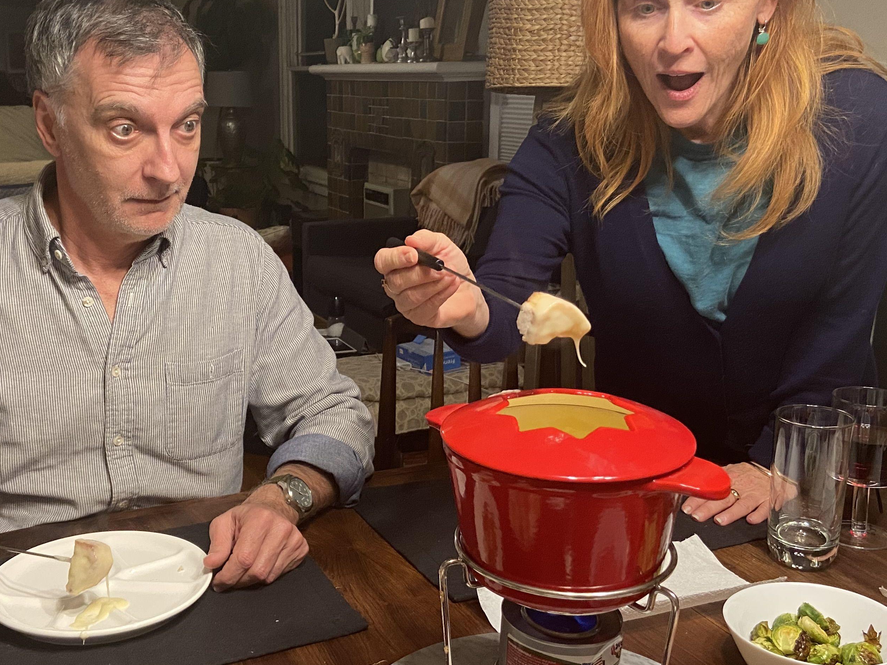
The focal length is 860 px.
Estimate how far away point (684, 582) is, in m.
0.793
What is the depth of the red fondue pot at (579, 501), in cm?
51.0
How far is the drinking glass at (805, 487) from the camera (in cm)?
88.4
